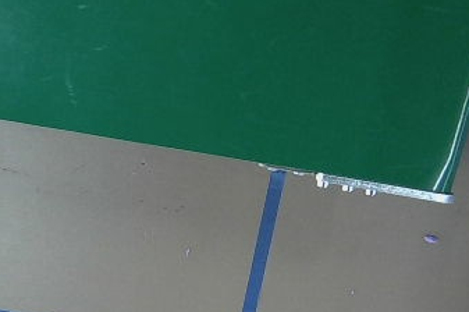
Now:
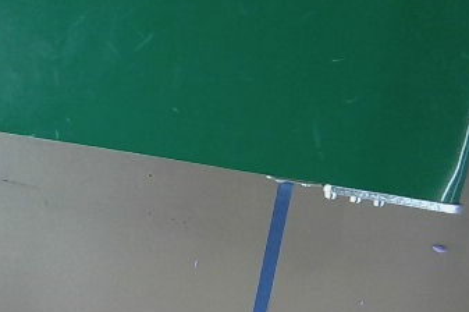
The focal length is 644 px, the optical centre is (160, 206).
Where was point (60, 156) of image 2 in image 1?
[52, 143]
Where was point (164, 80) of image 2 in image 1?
[158, 66]
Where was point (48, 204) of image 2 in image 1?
[39, 191]
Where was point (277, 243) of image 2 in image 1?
[269, 232]
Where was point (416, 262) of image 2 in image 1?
[407, 252]
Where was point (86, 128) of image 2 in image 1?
[79, 114]
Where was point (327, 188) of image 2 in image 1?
[320, 177]
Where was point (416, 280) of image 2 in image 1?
[407, 270]
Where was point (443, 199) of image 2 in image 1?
[434, 189]
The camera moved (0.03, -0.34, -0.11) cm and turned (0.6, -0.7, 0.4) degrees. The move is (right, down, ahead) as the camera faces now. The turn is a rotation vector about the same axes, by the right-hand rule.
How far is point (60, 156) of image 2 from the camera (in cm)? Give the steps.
In image 1: (52, 143)
Lens distortion: small
Corrected for the turn = (52, 143) rotated by (-0.6, 0.7, -0.4) degrees = (60, 151)
Parallax in y = 151 - 156 = -5 px, too small to triangulate
Depth ≈ 43.3 cm
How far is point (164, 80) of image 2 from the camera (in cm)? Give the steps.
In image 1: (158, 66)
Lens distortion: small
Corrected for the turn = (158, 66) rotated by (-0.6, 0.7, -0.4) degrees = (165, 73)
Parallax in y = 73 - 80 = -7 px, too small to triangulate
Depth ≈ 35.1 cm
